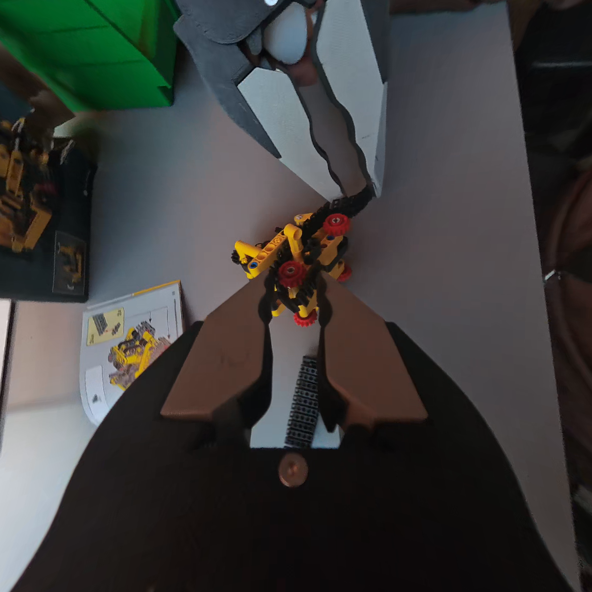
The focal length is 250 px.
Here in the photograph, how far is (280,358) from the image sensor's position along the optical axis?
213mm

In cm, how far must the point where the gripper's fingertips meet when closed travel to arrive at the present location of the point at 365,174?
8.0

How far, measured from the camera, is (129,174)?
24.9cm

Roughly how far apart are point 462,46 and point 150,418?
0.336 metres

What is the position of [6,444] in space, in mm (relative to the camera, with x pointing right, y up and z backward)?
(-284, -146, -244)

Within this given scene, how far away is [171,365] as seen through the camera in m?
0.077

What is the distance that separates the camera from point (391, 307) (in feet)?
0.668

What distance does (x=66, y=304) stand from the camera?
24.7 centimetres

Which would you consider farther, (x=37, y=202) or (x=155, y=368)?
(x=37, y=202)

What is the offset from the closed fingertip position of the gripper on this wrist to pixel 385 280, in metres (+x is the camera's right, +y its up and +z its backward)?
(0.074, -0.002, -0.054)

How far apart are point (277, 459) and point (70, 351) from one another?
0.949ft

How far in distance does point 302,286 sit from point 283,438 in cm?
13.9

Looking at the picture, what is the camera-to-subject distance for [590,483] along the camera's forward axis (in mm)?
294

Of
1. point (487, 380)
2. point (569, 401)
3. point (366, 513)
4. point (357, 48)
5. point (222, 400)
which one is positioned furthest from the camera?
point (569, 401)

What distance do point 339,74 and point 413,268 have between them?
0.140 meters

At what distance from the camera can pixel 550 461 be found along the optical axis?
0.178 metres

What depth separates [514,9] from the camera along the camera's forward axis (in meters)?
0.233

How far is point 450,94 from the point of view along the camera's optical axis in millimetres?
209

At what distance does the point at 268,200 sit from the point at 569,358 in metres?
0.304

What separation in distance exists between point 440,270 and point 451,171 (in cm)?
8.4

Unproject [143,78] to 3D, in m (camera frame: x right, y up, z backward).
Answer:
(-0.131, 0.186, -0.213)

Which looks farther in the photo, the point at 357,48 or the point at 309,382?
the point at 309,382

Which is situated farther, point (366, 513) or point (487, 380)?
point (487, 380)

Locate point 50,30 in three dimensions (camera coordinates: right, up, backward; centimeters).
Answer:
(-17.3, 18.8, -17.5)

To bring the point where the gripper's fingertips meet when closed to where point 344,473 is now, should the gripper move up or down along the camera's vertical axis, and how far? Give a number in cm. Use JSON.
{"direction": "down", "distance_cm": 5.0}

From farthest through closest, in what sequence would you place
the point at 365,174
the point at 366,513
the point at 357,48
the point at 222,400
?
the point at 365,174
the point at 357,48
the point at 222,400
the point at 366,513

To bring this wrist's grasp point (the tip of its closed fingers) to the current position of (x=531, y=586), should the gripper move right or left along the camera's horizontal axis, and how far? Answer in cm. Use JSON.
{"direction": "right", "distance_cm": 3.6}
